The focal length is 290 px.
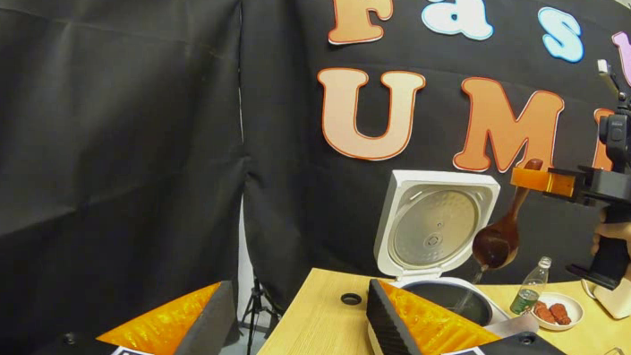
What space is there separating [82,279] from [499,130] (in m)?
1.149

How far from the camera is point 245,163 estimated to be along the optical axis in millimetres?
999

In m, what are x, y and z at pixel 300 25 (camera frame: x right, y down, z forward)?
(-0.046, -0.599, 0.869)

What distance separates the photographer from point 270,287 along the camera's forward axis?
3.688ft

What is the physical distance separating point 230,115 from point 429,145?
64.6 cm

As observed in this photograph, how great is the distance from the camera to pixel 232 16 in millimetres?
838

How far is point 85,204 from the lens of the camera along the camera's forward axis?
16.80 inches

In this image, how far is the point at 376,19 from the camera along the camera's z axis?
77.8 cm

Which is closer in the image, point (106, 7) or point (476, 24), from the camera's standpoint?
point (106, 7)

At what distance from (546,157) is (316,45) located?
0.860m

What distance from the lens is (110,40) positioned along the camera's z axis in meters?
0.421

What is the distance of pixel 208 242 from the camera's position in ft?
2.756

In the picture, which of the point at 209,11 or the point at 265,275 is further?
the point at 265,275

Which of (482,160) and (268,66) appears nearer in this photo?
(482,160)

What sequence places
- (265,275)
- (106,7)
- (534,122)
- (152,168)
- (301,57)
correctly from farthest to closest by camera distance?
1. (265,275)
2. (301,57)
3. (534,122)
4. (152,168)
5. (106,7)

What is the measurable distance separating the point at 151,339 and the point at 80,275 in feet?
1.806

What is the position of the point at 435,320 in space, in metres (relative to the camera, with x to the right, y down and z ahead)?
(0.052, 0.069, 0.101)

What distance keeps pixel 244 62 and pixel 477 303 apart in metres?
1.047

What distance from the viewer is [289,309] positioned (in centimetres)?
64.6

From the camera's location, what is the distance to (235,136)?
37.56 inches

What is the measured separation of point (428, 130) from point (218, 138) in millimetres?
646

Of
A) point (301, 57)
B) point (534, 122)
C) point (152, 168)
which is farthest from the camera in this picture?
point (301, 57)

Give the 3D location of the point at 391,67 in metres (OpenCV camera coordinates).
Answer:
(0.236, -0.377, 0.795)
